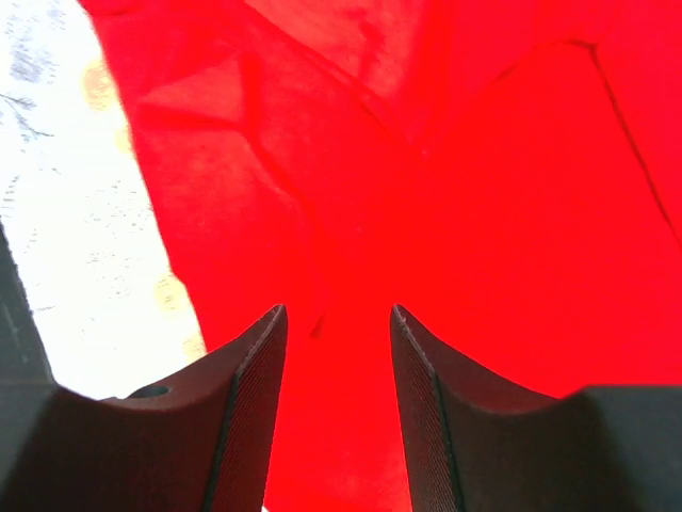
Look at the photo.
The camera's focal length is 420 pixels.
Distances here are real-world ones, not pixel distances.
What's the as-the-crow-flies distance from pixel (660, 492) to pixel (384, 454)?
=> 9.8 in
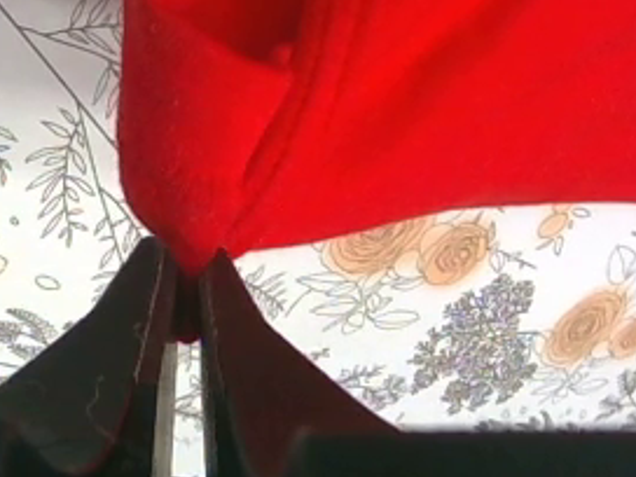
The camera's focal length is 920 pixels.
What's the as-the-crow-flies distance from pixel (75, 162) to pixel (281, 199)?
=> 2.1 in
